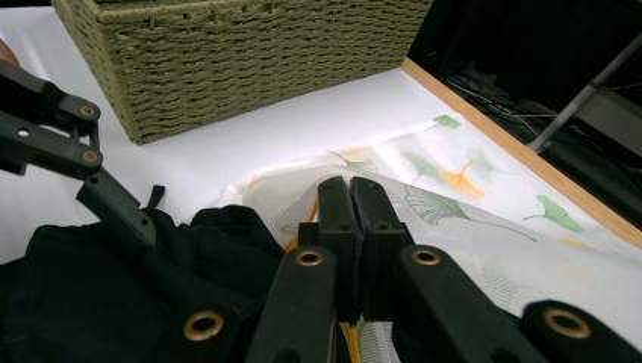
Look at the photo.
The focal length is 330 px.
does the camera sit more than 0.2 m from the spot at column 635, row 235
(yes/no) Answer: Yes.
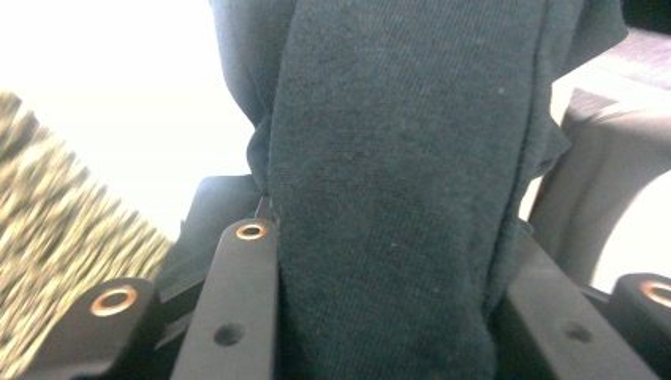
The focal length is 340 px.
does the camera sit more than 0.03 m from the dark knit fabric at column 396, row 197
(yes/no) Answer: Yes.
